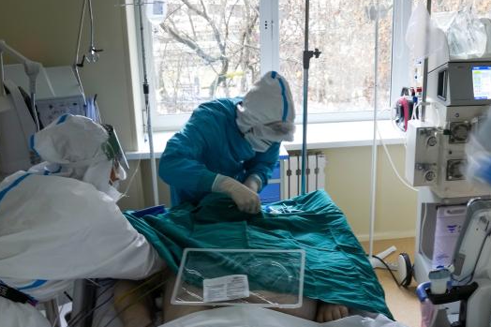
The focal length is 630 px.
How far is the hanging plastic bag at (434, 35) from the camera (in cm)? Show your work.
Endpoints: (419, 1), (419, 61)
Actual size ≈ 28.9 cm
Size in pixels = 61 - 1 = 60 px
Distance = focal length × actual size / size in pixels = 630 × 28.9 / 60 = 303.4 cm
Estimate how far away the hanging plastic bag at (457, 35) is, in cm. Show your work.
Endpoints: (431, 35), (487, 35)
Actual size ≈ 27.2 cm
Size in pixels = 487 - 431 = 56 px
Distance = focal length × actual size / size in pixels = 630 × 27.2 / 56 = 306.0 cm
